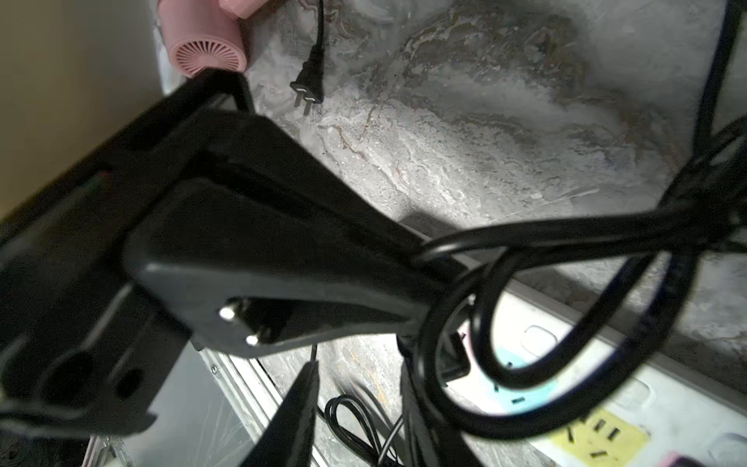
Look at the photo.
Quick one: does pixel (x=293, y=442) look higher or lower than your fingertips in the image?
In the image, pixel (x=293, y=442) appears lower than the fingertips.
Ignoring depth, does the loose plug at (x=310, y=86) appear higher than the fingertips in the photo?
Yes.
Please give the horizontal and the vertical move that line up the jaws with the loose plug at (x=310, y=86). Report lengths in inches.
Move the gripper 1.9 inches to the left and 3.5 inches up.
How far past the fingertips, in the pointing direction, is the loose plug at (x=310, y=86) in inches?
It's 7.6 inches.
